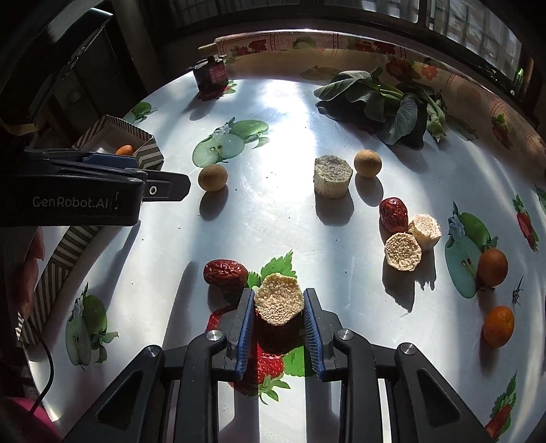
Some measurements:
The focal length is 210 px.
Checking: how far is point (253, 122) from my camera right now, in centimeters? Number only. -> 21.8
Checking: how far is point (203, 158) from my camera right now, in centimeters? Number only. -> 19.8
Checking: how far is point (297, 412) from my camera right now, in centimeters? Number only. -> 9.6
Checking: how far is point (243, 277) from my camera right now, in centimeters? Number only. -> 12.7
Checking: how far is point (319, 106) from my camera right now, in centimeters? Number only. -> 22.4
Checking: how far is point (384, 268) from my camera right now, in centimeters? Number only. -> 13.0
